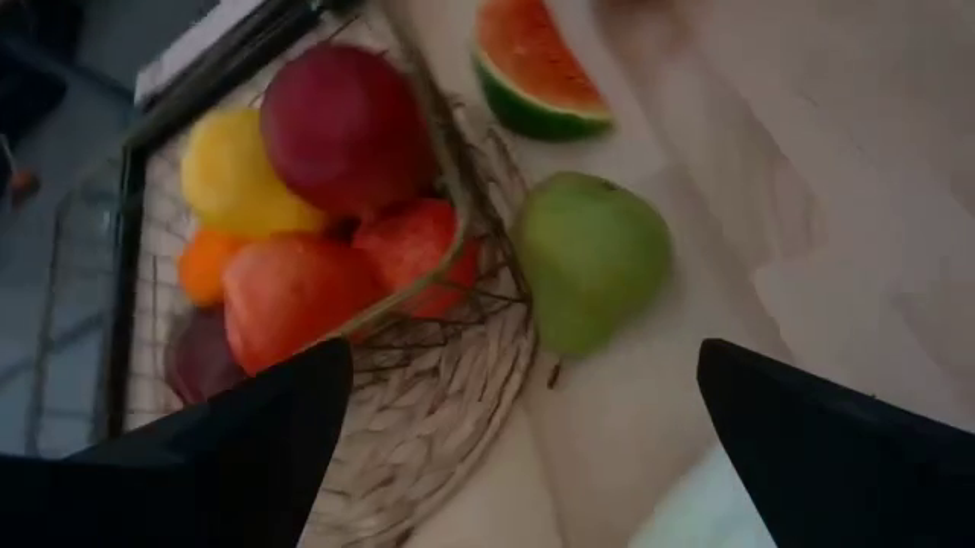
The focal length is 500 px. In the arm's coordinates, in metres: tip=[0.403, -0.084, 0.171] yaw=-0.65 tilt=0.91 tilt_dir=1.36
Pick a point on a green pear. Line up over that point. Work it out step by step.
Green pear: pixel (594, 248)
Spot straight below the gripper: (675, 447)
Offset right in the picture ≈ -0.013 m
Offset up in the picture ≈ 0.085 m
Picture right, in the arm's axes = (cos(yaw), sin(yaw)) = (cos(-0.65), sin(-0.65)) = (0.796, -0.605)
Picture up, in the arm's axes = (-sin(yaw), cos(yaw)) = (0.605, 0.796)
Move = offset right × picture right + offset up × picture up = -0.013 × (0.796, -0.605) + 0.085 × (0.605, 0.796) = (0.041, 0.076) m
Goal = tip + move = (0.403, -0.084) + (0.041, 0.076) = (0.444, -0.008) m
Distance to move = √(0.041² + 0.076²) = 0.086 m
Lined up before moving (within 0.02 m)? 0.086 ≥ 0.02, so no
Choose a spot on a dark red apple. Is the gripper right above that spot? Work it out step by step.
Dark red apple: pixel (343, 127)
Spot straight below the gripper: (675, 447)
Offset right in the picture ≈ -0.089 m
Offset up in the picture ≈ 0.117 m
Picture right, in the arm's axes = (cos(yaw), sin(yaw)) = (cos(-0.65), sin(-0.65)) = (0.796, -0.605)
Picture up, in the arm's axes = (-sin(yaw), cos(yaw)) = (0.605, 0.796)
Move = offset right × picture right + offset up × picture up = -0.089 × (0.796, -0.605) + 0.117 × (0.605, 0.796) = (0.000, 0.147) m
Goal = tip + move = (0.403, -0.084) + (0.000, 0.147) = (0.403, 0.063) m
Distance to move = √(0.000² + 0.147²) = 0.147 m
Lined up (within 0.02 m)? 0.147 ≥ 0.02, so no
